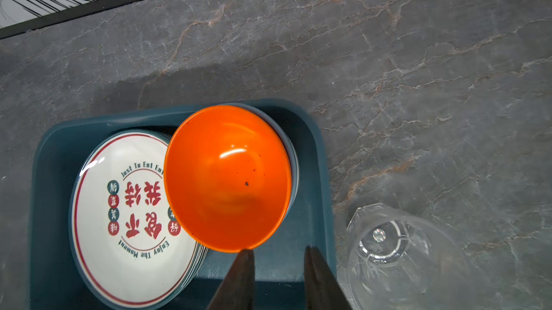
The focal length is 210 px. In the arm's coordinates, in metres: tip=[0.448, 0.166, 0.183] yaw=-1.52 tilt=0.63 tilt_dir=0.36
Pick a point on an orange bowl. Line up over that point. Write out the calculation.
Orange bowl: pixel (226, 162)
Going straight down, the gripper lands at: (306, 199)
Offset right in the image ≈ -0.069 m
Offset up in the image ≈ 0.041 m
Image right, in the arm's axes = (cos(yaw), sin(yaw)) = (cos(-1.52), sin(-1.52)) = (0.051, -0.999)
Image up, in the arm's axes = (-sin(yaw), cos(yaw)) = (0.999, 0.051)
Move = offset right × image right + offset up × image up = -0.069 × (0.051, -0.999) + 0.041 × (0.999, 0.051) = (0.037, 0.071) m
Goal = tip + move = (0.448, 0.166) + (0.037, 0.071) = (0.485, 0.237) m
Distance to move = √(0.037² + 0.071²) = 0.080 m
Lined up to begin with (within 0.02 m)? 0.080 ≥ 0.02, so no
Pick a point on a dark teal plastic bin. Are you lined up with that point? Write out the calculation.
Dark teal plastic bin: pixel (64, 305)
Going straight down, the gripper lands at: (306, 199)
Offset right in the image ≈ -0.305 m
Offset up in the image ≈ -0.125 m
Image right, in the arm's axes = (cos(yaw), sin(yaw)) = (cos(-1.52), sin(-1.52)) = (0.051, -0.999)
Image up, in the arm's axes = (-sin(yaw), cos(yaw)) = (0.999, 0.051)
Move = offset right × image right + offset up × image up = -0.305 × (0.051, -0.999) + (-0.125) × (0.999, 0.051) = (-0.140, 0.298) m
Goal = tip + move = (0.448, 0.166) + (-0.140, 0.298) = (0.308, 0.464) m
Distance to move = √((-0.140)² + 0.298²) = 0.329 m
Lined up (within 0.02 m)? 0.329 ≥ 0.02, so no
